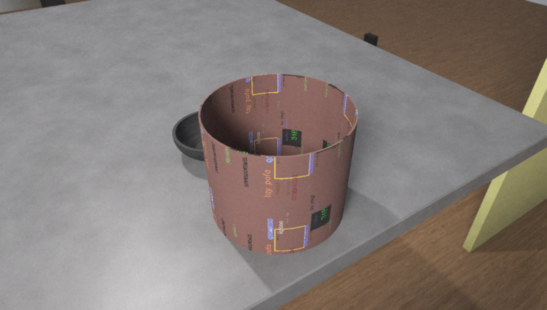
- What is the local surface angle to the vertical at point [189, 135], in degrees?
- 46°
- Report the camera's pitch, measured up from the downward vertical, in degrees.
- 52°
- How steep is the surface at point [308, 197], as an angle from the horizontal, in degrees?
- 90°
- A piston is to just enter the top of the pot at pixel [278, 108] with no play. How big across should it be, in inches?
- 5.9 inches
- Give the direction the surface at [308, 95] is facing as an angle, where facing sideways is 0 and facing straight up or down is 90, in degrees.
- 0°
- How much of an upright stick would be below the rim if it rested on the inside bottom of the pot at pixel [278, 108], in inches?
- 4.7 inches
